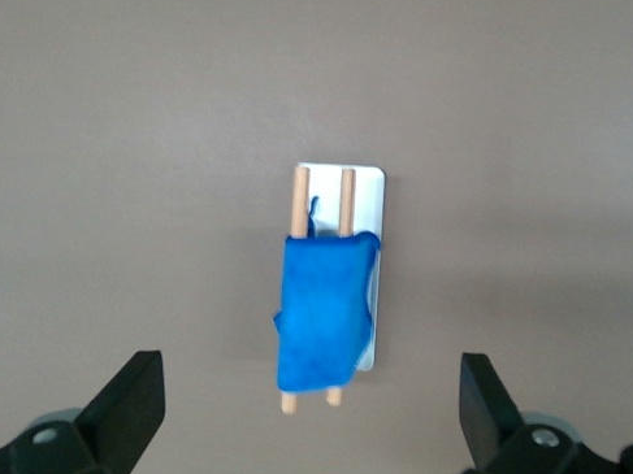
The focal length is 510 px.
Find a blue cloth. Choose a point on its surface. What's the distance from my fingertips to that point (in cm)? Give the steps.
Where the fingertips would meet: at (311, 384), depth ≈ 16.4 cm
Blue cloth: at (322, 321), depth ≈ 48.7 cm
Ahead = object depth - fingertip depth = 48.7 - 16.4 = 32.3 cm
Right of the fingertips ≈ -0.9 cm
Down from the fingertips ≈ 6.1 cm
Straight-line distance = √(ahead² + right² + down²) = √(32.3² + (-0.9)² + 6.1²) = 32.9 cm
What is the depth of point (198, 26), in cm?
61.2
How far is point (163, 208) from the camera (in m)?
0.627
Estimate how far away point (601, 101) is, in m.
0.552
